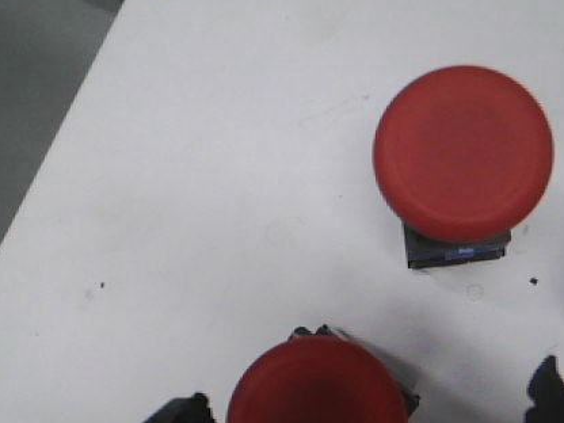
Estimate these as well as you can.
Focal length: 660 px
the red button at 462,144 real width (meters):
0.038
